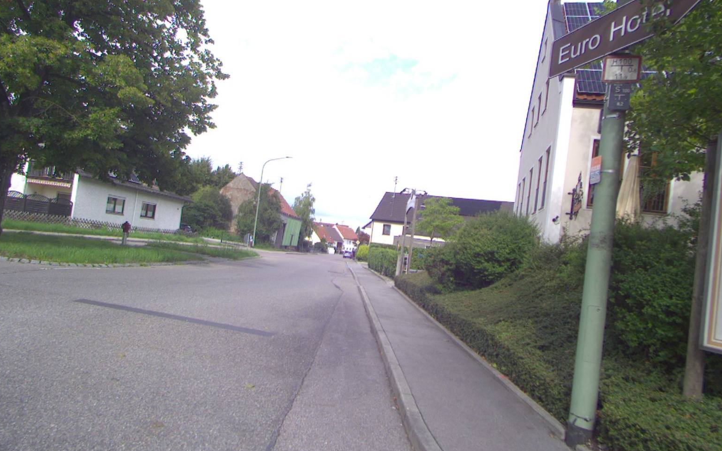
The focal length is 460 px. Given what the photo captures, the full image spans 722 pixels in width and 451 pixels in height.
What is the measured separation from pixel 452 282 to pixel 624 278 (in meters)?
5.72

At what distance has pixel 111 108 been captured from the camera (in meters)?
12.0

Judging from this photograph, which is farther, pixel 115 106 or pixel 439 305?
pixel 115 106

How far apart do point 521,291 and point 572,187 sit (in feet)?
36.9

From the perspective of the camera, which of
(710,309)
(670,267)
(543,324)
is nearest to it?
(710,309)

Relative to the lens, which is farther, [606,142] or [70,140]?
[70,140]

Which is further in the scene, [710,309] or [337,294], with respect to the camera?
[337,294]

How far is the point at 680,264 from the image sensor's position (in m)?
3.51

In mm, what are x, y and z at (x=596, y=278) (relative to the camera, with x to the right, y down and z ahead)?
(1775, 387, 3562)

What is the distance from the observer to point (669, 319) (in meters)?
3.57

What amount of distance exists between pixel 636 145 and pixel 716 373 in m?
1.98

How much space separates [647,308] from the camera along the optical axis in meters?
4.02

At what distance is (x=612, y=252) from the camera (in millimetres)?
3550

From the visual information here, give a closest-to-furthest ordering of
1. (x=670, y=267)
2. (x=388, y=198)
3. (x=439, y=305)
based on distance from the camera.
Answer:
(x=670, y=267)
(x=439, y=305)
(x=388, y=198)

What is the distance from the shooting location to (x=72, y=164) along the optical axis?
12440 mm

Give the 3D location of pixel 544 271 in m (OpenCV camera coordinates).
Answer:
(2.84, 0.69, 7.28)

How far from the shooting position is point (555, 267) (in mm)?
7061

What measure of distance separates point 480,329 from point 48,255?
9.72 metres

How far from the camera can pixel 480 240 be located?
27.4 feet

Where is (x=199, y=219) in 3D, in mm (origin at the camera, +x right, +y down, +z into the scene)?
(-18026, -630, 50353)

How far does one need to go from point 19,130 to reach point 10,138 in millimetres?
364

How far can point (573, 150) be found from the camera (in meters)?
16.9

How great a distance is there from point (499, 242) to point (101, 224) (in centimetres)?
3276
